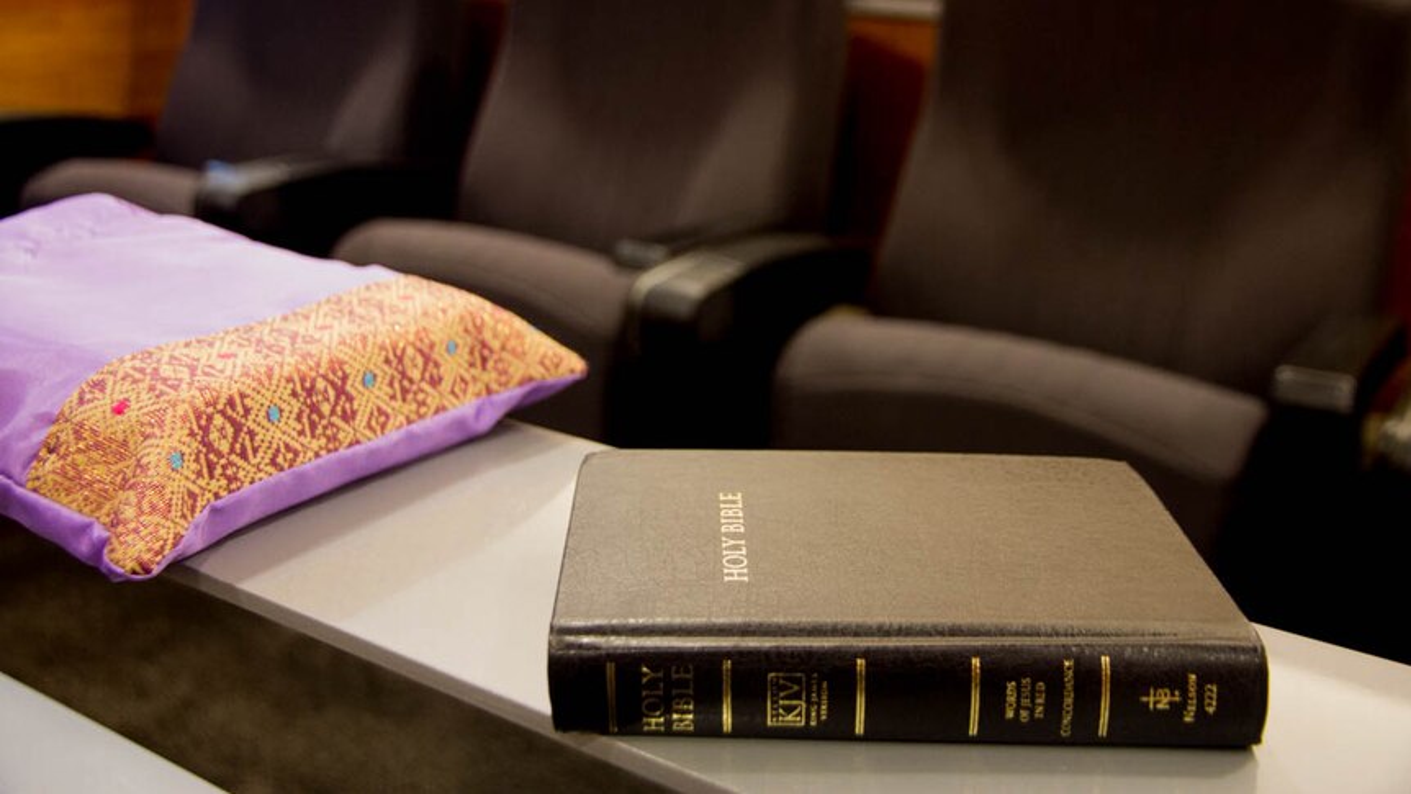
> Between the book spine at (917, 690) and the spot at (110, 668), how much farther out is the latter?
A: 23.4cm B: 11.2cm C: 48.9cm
B
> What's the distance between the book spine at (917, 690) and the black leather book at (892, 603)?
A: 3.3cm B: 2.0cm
A
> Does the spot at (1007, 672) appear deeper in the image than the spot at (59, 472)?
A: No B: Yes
A
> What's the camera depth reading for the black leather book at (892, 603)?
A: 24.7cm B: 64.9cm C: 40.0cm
B
